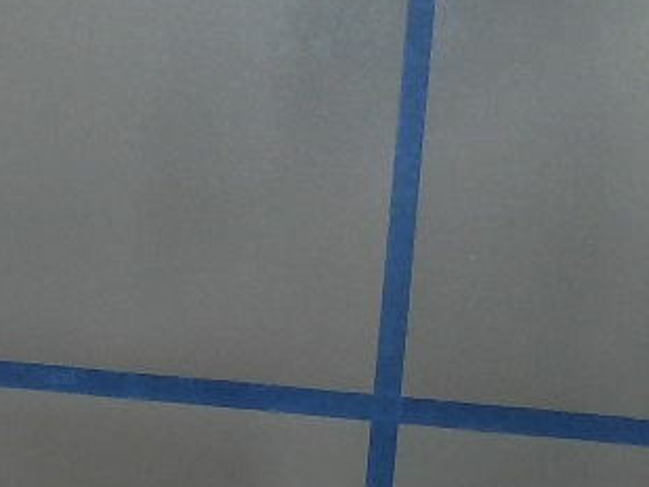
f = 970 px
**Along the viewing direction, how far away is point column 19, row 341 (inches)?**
14.1 inches.

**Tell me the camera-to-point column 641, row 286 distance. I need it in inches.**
14.2 inches.

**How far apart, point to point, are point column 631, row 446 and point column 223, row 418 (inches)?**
5.8 inches.

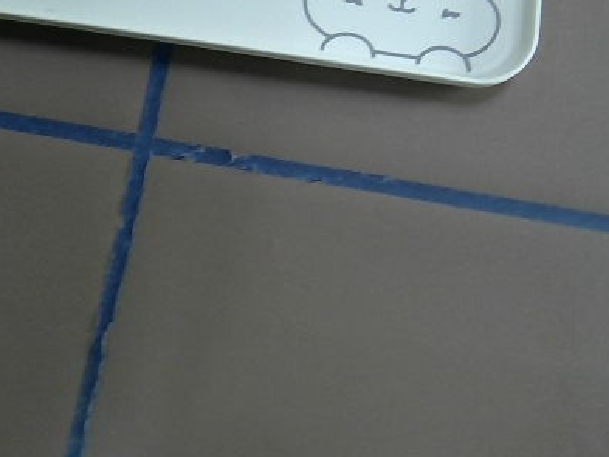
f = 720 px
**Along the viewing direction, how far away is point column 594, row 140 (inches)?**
16.2 inches.

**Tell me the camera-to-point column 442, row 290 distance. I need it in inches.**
15.3 inches.

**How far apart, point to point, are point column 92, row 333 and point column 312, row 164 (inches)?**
5.8 inches.

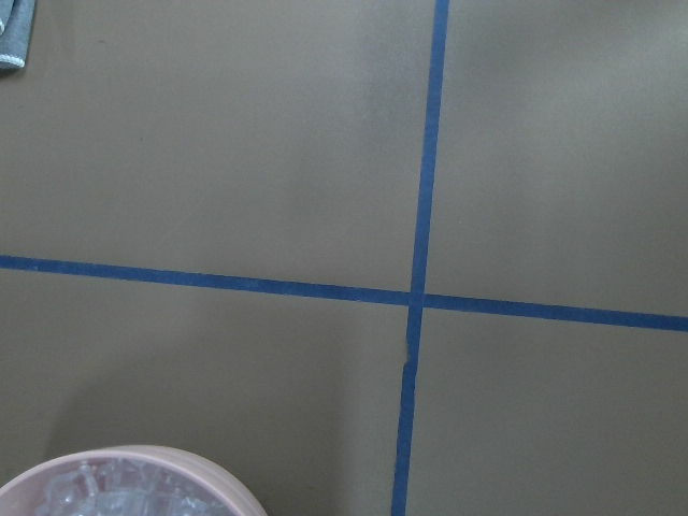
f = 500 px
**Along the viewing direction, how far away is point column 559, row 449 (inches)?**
13.5 inches.

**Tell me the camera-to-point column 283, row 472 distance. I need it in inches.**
13.9 inches.

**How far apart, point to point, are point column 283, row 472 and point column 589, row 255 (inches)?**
10.5 inches.

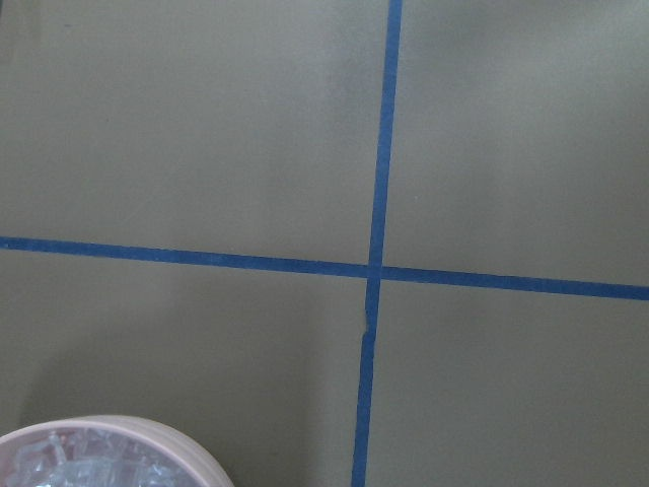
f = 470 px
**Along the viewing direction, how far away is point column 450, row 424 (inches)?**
13.4 inches.

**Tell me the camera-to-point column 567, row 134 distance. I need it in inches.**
13.7 inches.

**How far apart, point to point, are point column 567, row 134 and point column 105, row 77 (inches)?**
14.1 inches.

